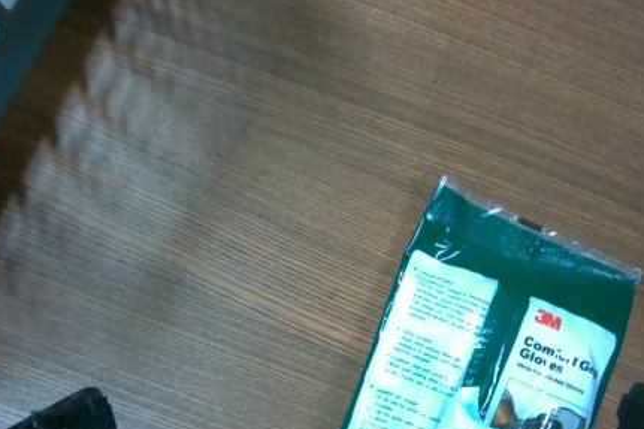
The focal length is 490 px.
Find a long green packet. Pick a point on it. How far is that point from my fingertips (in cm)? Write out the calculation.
Where the fingertips would meet: pixel (363, 415), depth ≈ 9.5 cm
Long green packet: pixel (504, 323), depth ≈ 26.8 cm
Forward = object depth − fingertip depth = 26.8 − 9.5 = 17.3 cm
Right of the fingertips ≈ 7.6 cm
Down from the fingertips ≈ 1.1 cm
Distance = √(forward² + right² + down²) = √(17.3² + 7.6² + 1.1²) = 18.9 cm
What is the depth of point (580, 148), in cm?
30.6
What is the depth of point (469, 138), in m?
0.30
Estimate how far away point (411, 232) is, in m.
0.29
